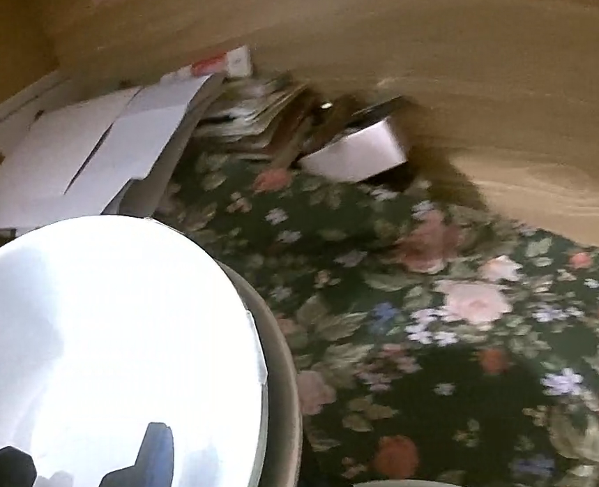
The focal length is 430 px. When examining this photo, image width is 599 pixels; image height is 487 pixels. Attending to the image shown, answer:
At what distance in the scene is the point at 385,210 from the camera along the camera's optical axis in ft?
0.967

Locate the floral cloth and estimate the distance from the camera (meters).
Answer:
(546, 372), 0.232 meters

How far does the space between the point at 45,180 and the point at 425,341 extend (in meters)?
0.282

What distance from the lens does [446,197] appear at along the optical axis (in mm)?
372

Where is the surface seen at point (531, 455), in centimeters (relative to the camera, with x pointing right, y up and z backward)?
(13.3, -10.5, -19.2)

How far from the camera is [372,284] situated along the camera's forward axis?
309mm

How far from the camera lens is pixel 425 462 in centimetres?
19.9

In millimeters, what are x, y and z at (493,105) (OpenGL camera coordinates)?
(156, 115, -309)

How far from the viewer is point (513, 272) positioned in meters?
0.314

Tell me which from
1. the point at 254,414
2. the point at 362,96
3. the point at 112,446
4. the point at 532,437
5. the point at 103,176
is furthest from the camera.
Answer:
the point at 362,96

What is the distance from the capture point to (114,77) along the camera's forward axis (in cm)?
40.2

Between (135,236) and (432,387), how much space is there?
18.8 centimetres

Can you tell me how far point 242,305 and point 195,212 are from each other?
0.197m

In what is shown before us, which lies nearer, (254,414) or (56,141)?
(254,414)

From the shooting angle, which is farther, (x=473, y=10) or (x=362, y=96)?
(x=362, y=96)

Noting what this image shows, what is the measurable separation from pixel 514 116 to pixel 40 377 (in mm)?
359

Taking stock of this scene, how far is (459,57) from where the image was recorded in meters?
0.296

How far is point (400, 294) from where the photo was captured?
296 mm
